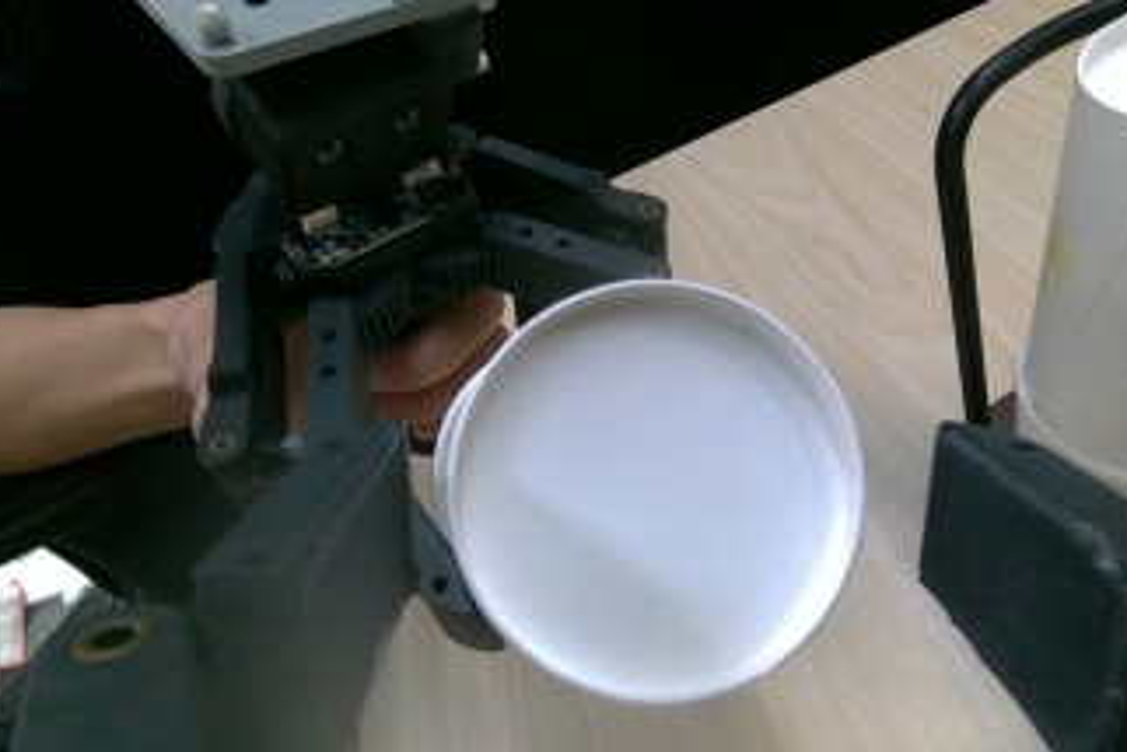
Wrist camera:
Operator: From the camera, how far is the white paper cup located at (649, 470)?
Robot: Roughly 0.098 m.
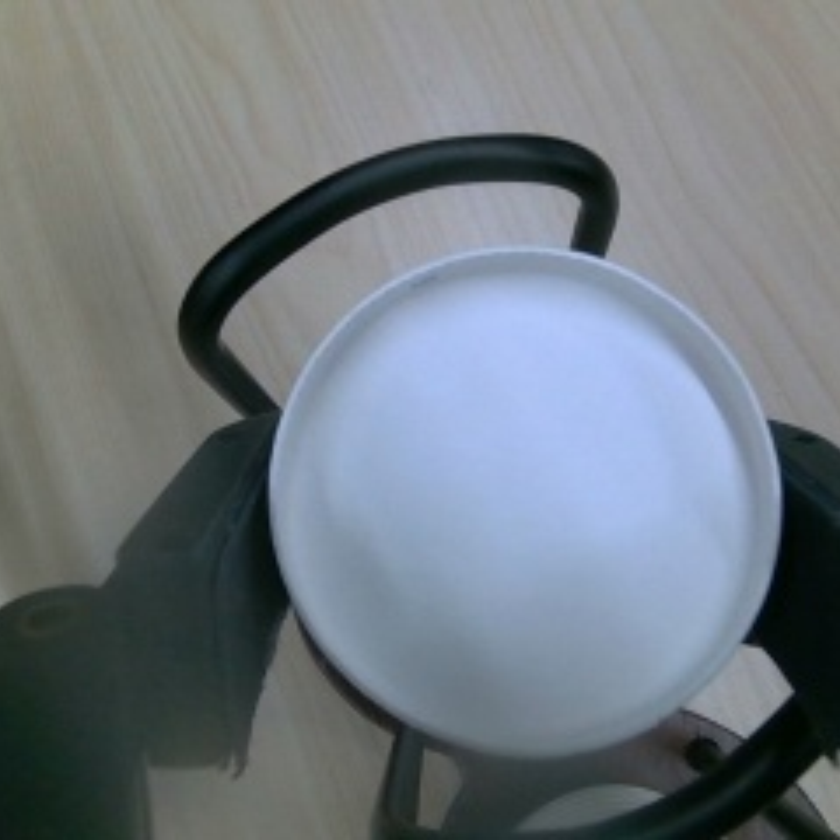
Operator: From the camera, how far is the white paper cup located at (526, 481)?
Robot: Roughly 0.076 m.
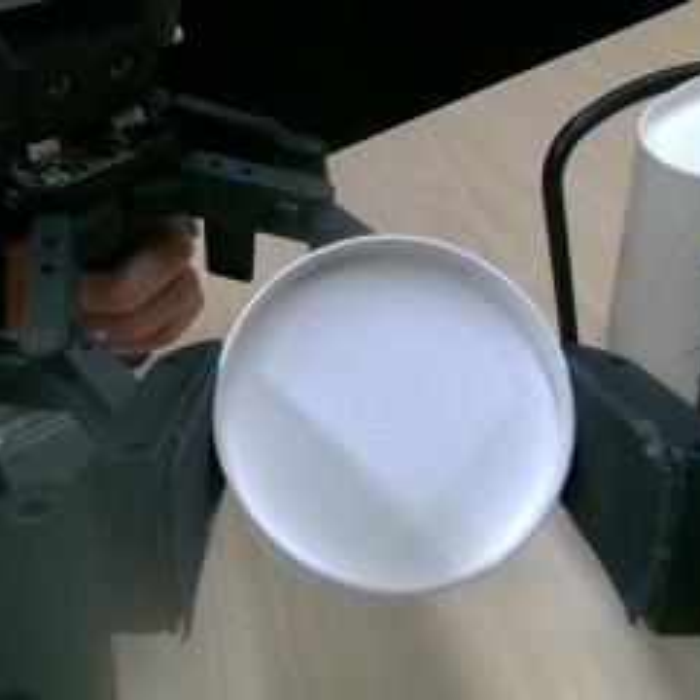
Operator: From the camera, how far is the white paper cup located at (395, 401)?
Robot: Roughly 0.088 m.
